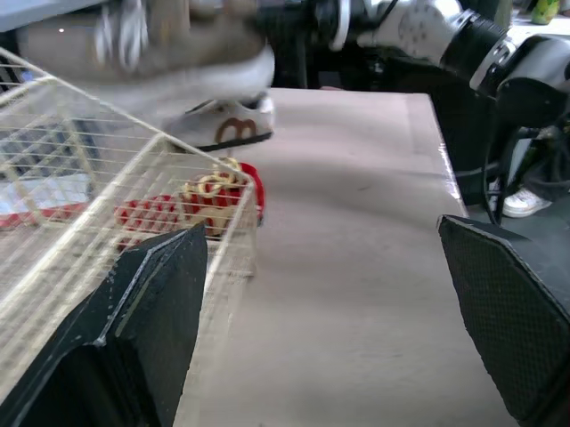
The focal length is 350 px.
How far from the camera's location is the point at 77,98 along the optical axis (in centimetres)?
24.5

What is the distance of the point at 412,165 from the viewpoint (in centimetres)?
45.3

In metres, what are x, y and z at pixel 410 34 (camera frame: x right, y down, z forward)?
(0.118, -0.170, 0.337)

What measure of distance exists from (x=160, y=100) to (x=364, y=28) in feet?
0.775

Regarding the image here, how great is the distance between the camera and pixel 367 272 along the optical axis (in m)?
0.321

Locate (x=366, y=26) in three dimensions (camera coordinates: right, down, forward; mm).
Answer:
(78, -183, 347)

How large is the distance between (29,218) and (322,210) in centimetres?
33.0

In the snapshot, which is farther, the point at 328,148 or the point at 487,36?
the point at 328,148

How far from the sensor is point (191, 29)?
36.8 cm

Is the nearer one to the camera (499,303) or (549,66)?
(499,303)

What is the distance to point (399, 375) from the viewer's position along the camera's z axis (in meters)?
0.246

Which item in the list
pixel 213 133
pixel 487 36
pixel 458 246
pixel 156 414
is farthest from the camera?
pixel 213 133

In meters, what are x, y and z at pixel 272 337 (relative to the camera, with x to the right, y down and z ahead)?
(-0.012, 0.101, 0.274)

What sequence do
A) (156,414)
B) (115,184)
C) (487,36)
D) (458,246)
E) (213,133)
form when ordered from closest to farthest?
(156,414), (458,246), (115,184), (487,36), (213,133)

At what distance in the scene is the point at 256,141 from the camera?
1.681 feet

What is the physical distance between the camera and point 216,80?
0.392m

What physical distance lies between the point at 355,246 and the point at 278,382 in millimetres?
152

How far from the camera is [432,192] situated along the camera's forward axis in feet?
1.345

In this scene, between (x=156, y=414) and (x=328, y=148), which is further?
(x=328, y=148)

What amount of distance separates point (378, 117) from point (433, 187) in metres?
0.183

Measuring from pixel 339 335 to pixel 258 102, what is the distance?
336 mm

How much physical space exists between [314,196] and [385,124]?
0.206m

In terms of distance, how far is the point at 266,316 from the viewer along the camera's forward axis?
289 millimetres
